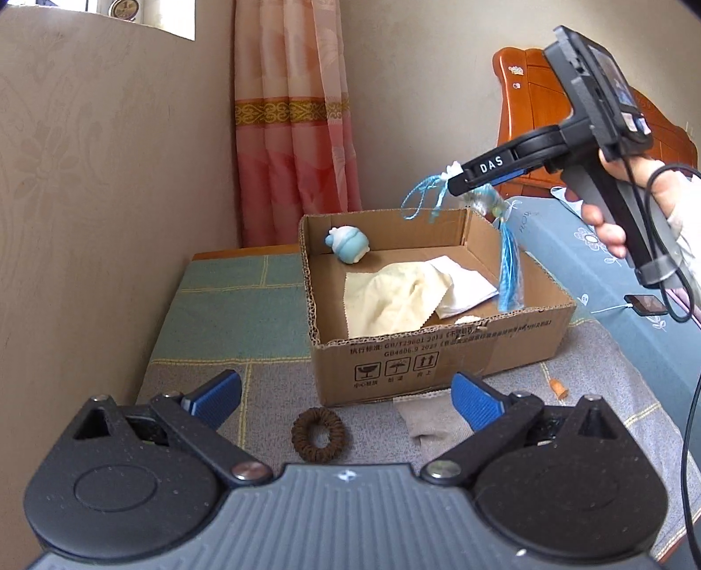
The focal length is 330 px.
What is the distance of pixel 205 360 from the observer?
12.08 inches

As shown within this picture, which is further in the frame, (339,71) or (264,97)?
(339,71)

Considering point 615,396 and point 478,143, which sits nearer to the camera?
point 615,396

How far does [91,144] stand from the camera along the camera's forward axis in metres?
0.207

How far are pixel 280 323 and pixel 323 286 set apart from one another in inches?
2.73

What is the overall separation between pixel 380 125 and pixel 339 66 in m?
0.404

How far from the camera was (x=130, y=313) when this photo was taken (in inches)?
11.41

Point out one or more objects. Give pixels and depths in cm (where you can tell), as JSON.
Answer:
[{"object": "bed", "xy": [624, 272], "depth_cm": 70.3}, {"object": "white cloth", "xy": [465, 286], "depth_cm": 37.2}, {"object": "cardboard box", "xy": [439, 352], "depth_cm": 25.2}, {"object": "yellow cloth", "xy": [385, 295], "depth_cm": 35.8}, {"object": "brown hair scrunchie", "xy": [319, 435], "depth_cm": 24.7}, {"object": "phone", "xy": [647, 303]}]

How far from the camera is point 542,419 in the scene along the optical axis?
0.259ft

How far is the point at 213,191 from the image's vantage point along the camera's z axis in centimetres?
60.9

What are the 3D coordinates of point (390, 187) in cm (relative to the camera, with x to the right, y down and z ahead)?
(16.0, -38.9, 127.2)

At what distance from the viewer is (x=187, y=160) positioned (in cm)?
46.2

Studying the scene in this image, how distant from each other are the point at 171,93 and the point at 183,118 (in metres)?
0.059

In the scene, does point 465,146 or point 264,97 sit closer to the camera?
point 264,97

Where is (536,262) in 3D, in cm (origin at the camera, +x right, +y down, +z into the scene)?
(20.8, -2.6, 32.7)

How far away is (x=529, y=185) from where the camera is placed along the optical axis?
1.114m

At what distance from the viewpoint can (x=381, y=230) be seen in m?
0.458

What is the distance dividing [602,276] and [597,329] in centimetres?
49.7
